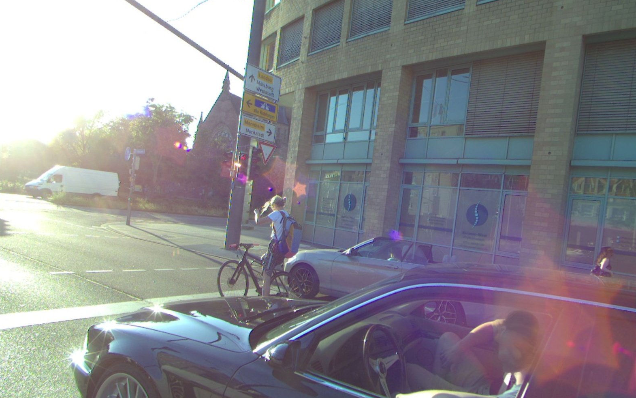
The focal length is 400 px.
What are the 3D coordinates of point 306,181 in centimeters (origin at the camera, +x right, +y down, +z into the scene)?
(-54, -76, 1886)

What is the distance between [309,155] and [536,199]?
1043 centimetres

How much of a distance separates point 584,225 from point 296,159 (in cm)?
1165

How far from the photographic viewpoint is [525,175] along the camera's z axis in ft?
39.0

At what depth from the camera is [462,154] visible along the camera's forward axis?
13.3m

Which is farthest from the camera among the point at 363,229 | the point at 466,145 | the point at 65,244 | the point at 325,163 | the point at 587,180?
the point at 325,163

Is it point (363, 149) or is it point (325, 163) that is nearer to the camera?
point (363, 149)

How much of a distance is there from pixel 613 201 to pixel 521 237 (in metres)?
2.46

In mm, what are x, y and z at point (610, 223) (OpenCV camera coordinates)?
(7858, 627, 10512)

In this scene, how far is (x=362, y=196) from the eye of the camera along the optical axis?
1609cm

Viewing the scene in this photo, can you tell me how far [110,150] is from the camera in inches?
2485

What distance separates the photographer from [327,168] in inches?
706

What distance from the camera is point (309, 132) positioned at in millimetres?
18850

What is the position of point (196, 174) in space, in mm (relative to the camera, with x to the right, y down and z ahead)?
(-16489, -3176, 54925)

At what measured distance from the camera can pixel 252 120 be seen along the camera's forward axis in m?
13.6

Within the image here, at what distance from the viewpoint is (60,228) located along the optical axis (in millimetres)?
14581

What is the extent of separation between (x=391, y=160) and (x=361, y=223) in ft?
9.58

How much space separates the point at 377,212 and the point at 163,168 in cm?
5391

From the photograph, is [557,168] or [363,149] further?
[363,149]

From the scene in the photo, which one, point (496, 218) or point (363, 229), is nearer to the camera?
point (496, 218)

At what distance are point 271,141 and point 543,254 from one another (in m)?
9.17

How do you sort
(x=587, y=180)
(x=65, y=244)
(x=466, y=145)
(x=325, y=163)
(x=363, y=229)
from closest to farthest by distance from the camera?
(x=65, y=244)
(x=587, y=180)
(x=466, y=145)
(x=363, y=229)
(x=325, y=163)

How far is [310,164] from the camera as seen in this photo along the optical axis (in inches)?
731
